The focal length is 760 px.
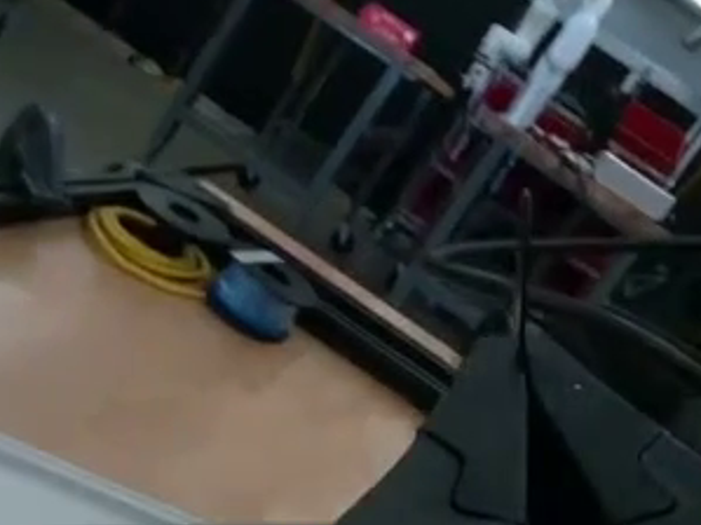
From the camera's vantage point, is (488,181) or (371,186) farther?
(371,186)

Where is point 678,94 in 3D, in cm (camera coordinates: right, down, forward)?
(184.5, -94.4, 403.7)

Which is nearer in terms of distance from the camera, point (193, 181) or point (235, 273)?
point (235, 273)

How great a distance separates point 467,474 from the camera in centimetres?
6.7

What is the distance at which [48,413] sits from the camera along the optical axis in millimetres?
334

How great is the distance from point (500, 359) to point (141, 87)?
463.2 centimetres

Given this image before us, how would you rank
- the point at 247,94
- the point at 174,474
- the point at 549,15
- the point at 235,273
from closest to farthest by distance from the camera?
1. the point at 174,474
2. the point at 235,273
3. the point at 549,15
4. the point at 247,94

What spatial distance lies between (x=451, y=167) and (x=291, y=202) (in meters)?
0.78

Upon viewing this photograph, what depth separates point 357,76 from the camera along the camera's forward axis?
3.70 metres

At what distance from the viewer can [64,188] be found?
1.600 feet

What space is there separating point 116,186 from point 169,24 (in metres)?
4.33

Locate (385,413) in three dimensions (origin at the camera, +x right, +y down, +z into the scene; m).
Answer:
(0.025, 0.102, 0.518)

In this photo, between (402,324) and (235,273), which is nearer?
(235,273)

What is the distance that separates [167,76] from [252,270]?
4.44 meters

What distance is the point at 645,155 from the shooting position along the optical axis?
325.2 cm

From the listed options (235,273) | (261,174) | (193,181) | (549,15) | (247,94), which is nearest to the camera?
(235,273)

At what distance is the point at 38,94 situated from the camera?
11.039 ft

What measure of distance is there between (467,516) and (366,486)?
376mm

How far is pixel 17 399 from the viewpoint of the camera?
33.2 centimetres

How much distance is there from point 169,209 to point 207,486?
0.809 feet

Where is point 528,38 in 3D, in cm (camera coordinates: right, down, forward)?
(62.7, -78.7, 258.5)

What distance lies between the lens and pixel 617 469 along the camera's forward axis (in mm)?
66

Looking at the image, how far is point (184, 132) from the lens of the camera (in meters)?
3.55
